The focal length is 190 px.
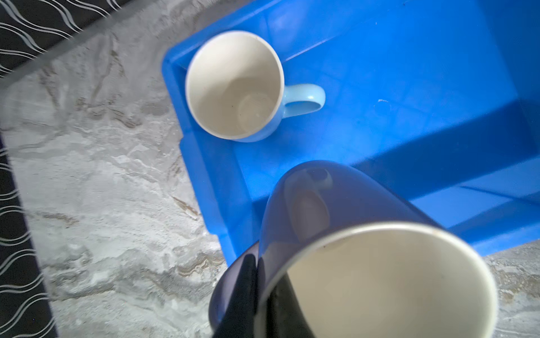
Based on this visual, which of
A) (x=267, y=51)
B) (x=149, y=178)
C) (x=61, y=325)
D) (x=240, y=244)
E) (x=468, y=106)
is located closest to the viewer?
(x=267, y=51)

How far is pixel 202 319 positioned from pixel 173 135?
259mm

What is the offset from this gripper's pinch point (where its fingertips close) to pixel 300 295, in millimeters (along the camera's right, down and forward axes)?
(19, 17, 6)

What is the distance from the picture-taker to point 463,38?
222mm

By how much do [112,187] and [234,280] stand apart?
11.87 inches

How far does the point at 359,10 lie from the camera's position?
0.21 meters

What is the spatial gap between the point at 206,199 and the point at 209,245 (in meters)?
0.13

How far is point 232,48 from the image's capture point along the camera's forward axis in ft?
0.53

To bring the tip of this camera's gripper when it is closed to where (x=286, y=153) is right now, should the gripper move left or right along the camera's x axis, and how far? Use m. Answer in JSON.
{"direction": "right", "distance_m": 0.028}

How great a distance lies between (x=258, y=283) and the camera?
0.07 metres

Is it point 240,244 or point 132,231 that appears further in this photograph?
point 132,231

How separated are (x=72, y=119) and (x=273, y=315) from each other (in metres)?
0.42

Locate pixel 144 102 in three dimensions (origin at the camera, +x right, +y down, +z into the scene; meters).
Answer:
(-0.186, -0.081, 0.290)

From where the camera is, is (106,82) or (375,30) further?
(106,82)

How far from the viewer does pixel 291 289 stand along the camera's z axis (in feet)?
0.23

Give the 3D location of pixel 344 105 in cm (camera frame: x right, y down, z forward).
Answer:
(10.1, -6.4, 24.1)

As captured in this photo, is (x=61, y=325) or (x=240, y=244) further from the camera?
(x=61, y=325)

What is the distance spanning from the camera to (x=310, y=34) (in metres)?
0.22

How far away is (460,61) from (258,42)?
24.8 cm

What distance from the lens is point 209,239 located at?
27.6 centimetres

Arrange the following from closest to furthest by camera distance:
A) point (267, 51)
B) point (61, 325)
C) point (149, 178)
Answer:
point (267, 51) → point (149, 178) → point (61, 325)

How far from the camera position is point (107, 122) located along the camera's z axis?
0.30 metres

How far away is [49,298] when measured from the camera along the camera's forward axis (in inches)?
12.60

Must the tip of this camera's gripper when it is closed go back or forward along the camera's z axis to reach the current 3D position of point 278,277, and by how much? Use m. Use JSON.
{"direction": "back", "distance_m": 0.030}

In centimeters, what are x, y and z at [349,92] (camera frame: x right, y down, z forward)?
(10.7, -7.9, 24.0)

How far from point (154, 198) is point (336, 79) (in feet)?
1.00

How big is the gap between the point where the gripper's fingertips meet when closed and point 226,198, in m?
0.11
